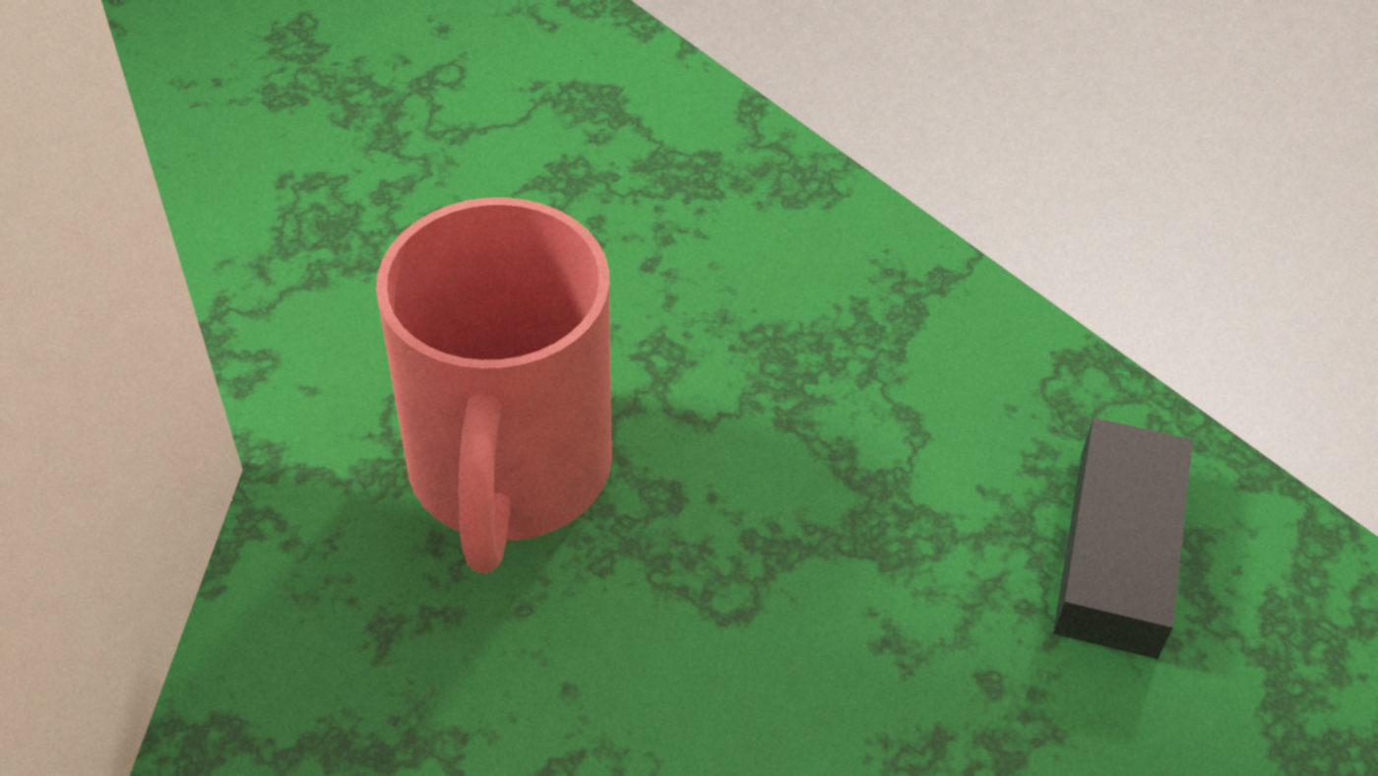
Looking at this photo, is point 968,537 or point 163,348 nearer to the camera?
point 163,348

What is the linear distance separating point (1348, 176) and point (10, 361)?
6.216ft

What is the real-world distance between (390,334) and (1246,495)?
0.290m

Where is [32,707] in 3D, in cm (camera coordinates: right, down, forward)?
(-16.4, 8.0, 42.2)

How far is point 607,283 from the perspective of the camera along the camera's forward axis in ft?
1.651

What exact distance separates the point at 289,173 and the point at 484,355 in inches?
5.33

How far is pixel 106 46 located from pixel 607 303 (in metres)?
0.159

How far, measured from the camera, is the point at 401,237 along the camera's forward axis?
0.513 m

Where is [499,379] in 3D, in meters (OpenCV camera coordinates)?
(-0.055, -0.002, 0.485)

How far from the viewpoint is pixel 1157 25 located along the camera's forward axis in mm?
2184

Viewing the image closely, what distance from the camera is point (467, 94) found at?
68.6cm

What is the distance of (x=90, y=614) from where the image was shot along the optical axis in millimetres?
451

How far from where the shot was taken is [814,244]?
637 mm

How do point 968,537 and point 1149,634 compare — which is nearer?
point 1149,634

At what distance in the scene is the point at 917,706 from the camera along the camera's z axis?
515 millimetres

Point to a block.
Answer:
[1125,539]

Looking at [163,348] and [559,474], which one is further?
[559,474]

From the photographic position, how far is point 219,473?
541mm
